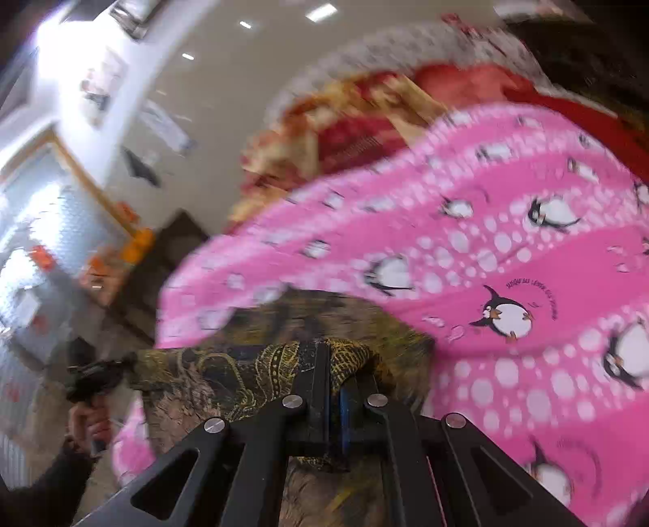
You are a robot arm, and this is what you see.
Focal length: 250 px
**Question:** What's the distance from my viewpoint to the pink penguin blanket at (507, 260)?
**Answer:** About 175 mm

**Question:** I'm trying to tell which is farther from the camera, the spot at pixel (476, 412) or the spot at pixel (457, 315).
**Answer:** The spot at pixel (457, 315)

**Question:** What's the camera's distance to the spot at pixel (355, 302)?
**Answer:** About 254 mm

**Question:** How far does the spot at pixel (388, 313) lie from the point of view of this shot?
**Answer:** About 235 mm

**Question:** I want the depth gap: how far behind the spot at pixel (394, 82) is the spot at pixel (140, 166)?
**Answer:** About 836 mm

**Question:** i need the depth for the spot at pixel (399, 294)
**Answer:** About 244 mm

